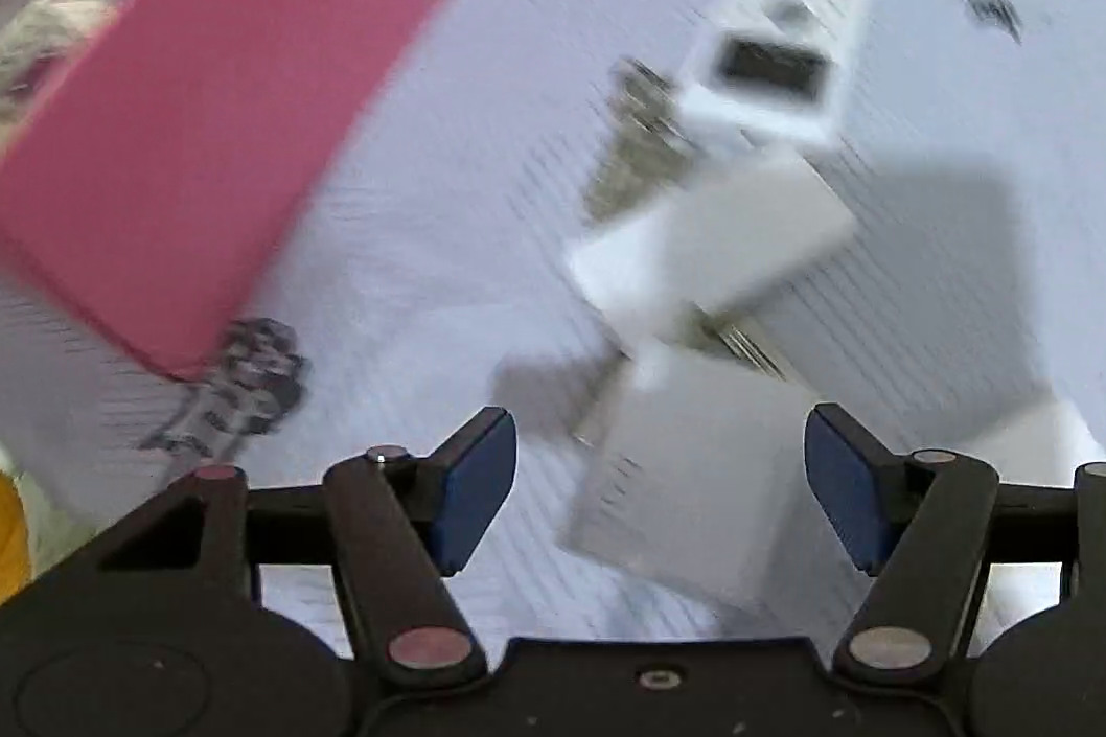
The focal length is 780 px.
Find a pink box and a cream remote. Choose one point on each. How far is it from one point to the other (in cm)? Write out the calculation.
Pink box: pixel (155, 177), depth ≈ 18.4 cm
Cream remote: pixel (770, 68), depth ≈ 25.8 cm
Offset across the image ≈ 18.3 cm
Depth offset = 25.8 − 18.4 = 7.4 cm
Straight-line distance = √(offset across the image² + depth offset²) = √(18.3² + 7.4²) = 19.7 cm
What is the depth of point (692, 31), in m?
0.293
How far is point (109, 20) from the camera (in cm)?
15.7
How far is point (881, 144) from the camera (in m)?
0.259
